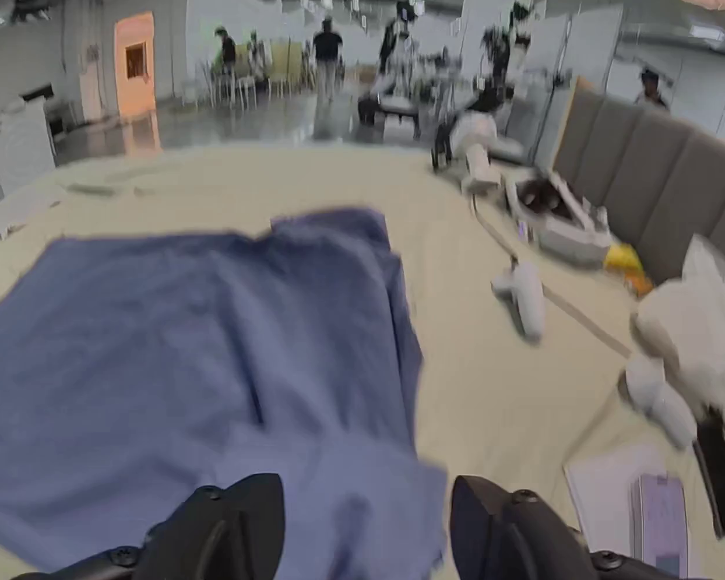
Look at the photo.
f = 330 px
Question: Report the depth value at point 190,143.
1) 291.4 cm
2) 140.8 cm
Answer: 1)

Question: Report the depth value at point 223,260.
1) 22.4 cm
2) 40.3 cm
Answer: 2)

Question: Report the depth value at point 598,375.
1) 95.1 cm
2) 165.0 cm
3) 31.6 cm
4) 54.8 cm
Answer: 3)

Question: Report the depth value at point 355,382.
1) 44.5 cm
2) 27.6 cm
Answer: 2)

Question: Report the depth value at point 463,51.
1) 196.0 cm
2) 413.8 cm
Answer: 2)

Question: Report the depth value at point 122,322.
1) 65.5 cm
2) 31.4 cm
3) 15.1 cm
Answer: 2)

